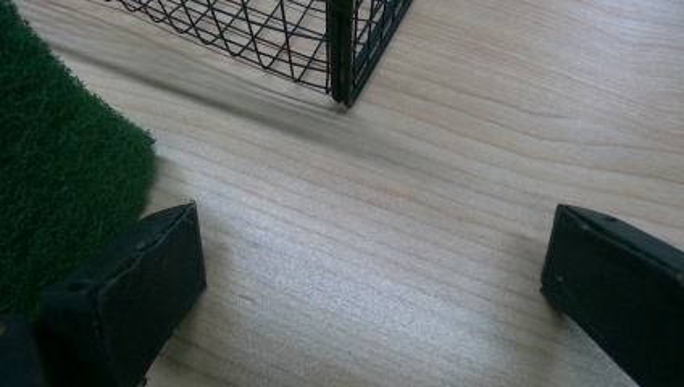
Is the separation between the surface at (428, 71) and the camera under 30 cm? Yes or no?
yes
What's the range from the camera to the surface at (526, 197), in centimeters? Tell me briefly.
10.6 cm, roughly.
I'd like the distance from the camera to the surface at (381, 334). In centimeters, please. Tell me briefly.
9.0 cm from the camera.
Compare the depth of the surface at (663, 262) and the surface at (433, 141); which is closer to the camera? Answer in a sentence.
The closer one is the surface at (663, 262).
distance the surface at (402, 226) and the surface at (663, 262)
In centimeters, please. Tell me briefly.
Approximately 5.7 cm.
Report the depth value at the surface at (402, 226). In centimeters, please. Answer in a sentence.
The camera is 10.3 cm from the surface at (402, 226).
What's the depth to the surface at (363, 273), in centimeters? Tell me briefly.
Roughly 9.7 cm.
